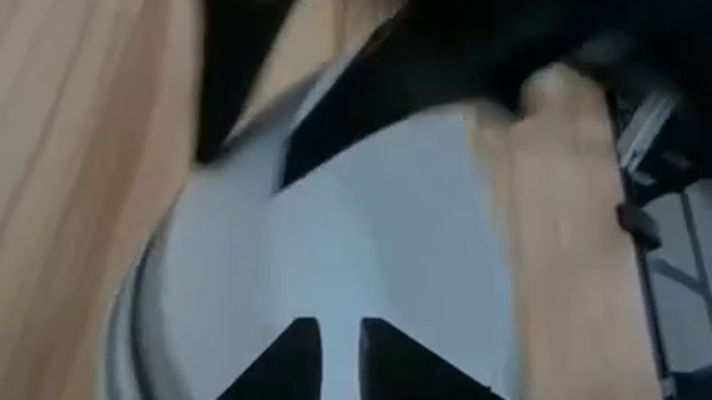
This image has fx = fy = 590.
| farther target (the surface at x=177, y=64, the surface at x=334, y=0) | the surface at x=334, y=0 |
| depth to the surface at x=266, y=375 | 0.077 metres |
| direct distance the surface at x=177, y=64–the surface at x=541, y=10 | 0.282 metres |
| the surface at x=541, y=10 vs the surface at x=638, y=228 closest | the surface at x=541, y=10 |
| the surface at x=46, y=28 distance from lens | 0.314 metres |
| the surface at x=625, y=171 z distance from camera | 0.620 metres |
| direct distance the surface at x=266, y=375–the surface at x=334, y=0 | 0.435 metres |
